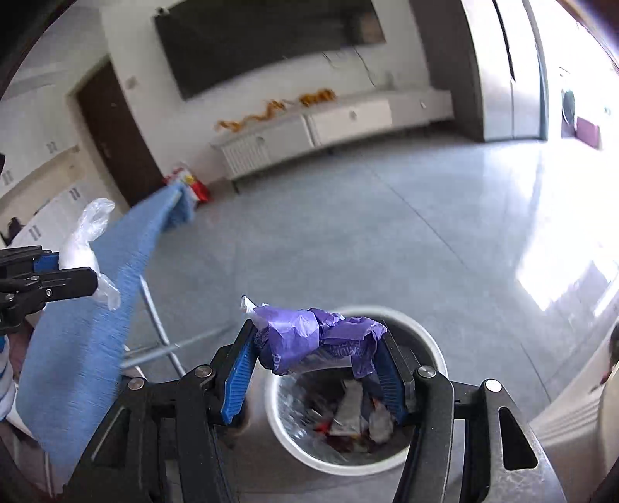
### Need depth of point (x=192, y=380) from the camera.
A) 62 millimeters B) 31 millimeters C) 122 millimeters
A)

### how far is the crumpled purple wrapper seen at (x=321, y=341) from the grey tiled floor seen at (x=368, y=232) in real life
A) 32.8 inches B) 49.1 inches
A)

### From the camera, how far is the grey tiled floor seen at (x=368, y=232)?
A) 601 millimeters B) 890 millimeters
B)

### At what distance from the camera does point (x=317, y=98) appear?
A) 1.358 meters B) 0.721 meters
A)

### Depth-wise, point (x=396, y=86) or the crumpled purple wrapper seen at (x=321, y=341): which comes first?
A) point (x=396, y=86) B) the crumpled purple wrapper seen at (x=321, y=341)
B)

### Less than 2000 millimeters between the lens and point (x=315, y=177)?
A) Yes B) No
A)

